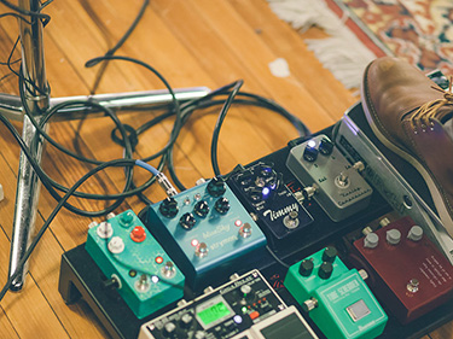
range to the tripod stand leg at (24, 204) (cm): 144
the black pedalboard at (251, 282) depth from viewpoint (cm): 136
